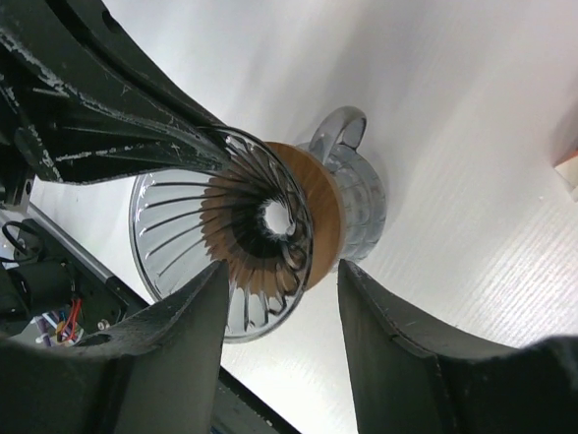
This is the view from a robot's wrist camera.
The distance from the camera to the spot at [436, 84] comes out to 28.8 centimetres.
Between the spot at [430, 117] and the spot at [173, 38], the one more in the foreground is the spot at [430, 117].
Along the camera's viewing axis, the spot at [247, 305] is 21.6 centimetres out.
Of the spot at [454, 48] and the spot at [58, 153], the lower depth value goes to the spot at [58, 153].
The distance separating the spot at [173, 38] and the spot at [454, 48] is roughly 26.2 centimetres.
Taking depth into account, the spot at [436, 84] and the spot at [58, 153] are 25.3 centimetres apart.
The image puts the spot at [148, 221] at a depth of 22.1 centimetres.
